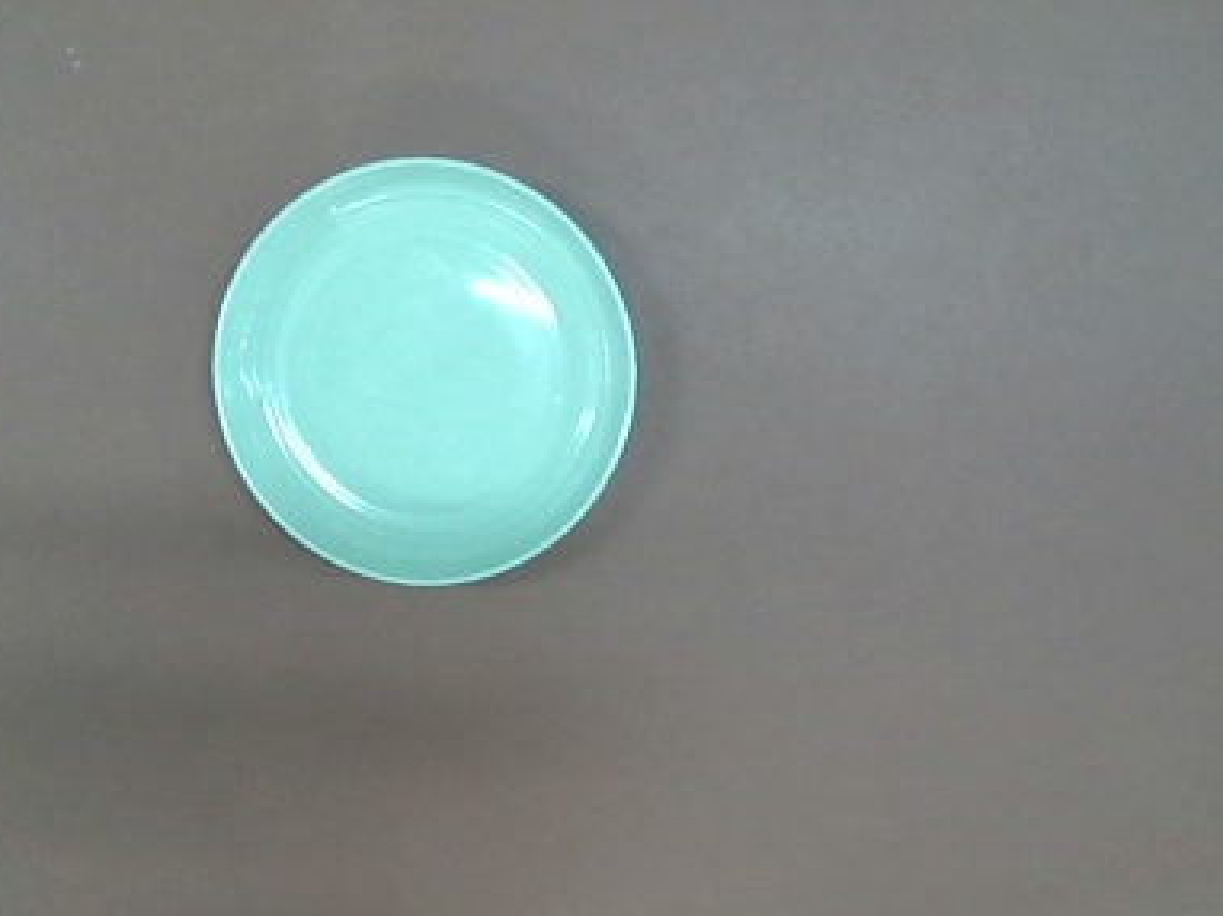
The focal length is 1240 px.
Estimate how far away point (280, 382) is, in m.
0.60
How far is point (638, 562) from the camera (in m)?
0.62
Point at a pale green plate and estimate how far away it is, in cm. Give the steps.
Position in the image: (421, 366)
Endpoints: (425, 158), (425, 584)
Apparent span = 584 - 158 = 426 px
Physical span ~ 19.8 cm
Distance = focal length * physical span / apparent span = 1240 * 19.8 / 426 = 57.6 cm
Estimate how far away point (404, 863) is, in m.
0.65
